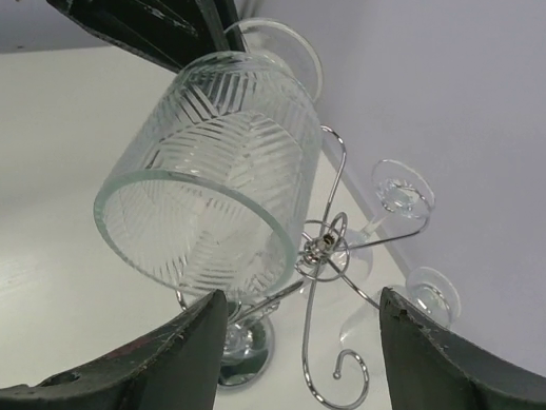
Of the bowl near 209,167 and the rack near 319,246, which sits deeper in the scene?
The rack.

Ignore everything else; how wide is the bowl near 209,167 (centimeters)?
6.4 centimeters.

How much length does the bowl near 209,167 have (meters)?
0.092 meters.

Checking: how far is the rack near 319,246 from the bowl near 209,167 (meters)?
0.218 meters.

